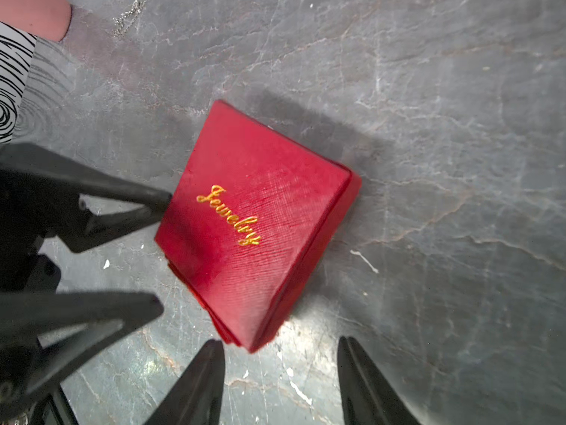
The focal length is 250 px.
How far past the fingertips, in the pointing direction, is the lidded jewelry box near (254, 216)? 4 centimetres along the approach axis.
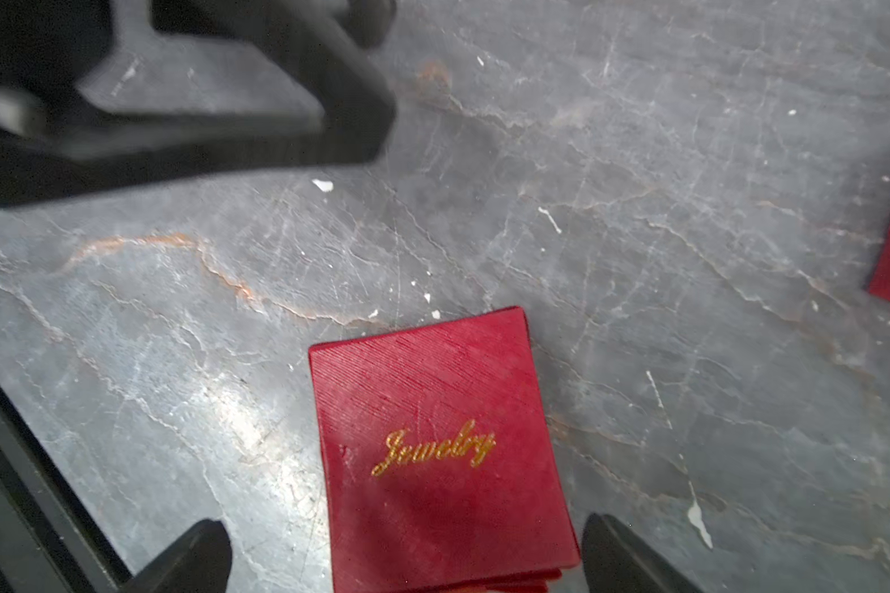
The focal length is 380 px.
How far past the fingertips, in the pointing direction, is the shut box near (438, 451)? 4 centimetres along the approach axis.
